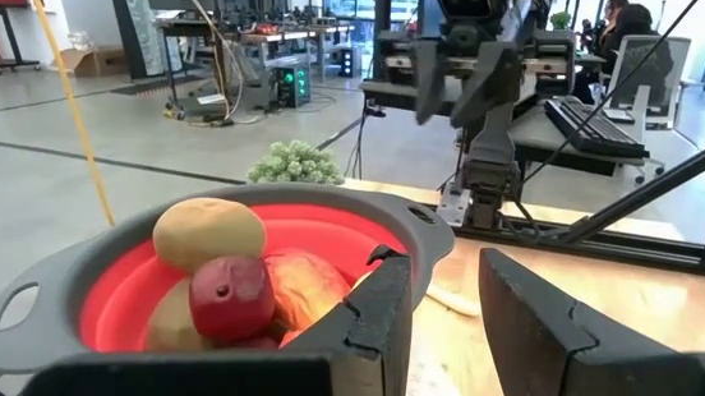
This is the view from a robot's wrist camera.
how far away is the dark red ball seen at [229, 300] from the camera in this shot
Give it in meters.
0.207 m.
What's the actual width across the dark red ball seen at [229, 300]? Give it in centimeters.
I'd estimate 4.1 cm.
